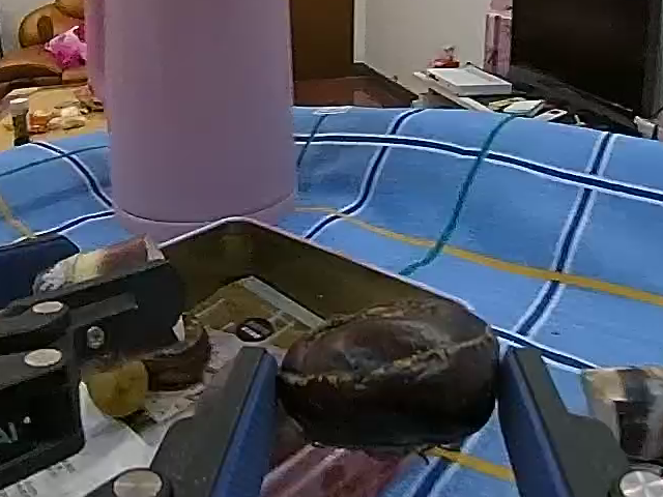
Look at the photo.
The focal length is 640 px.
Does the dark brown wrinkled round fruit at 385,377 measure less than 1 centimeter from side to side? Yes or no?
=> No.
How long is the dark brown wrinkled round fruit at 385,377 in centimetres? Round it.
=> 4 centimeters.
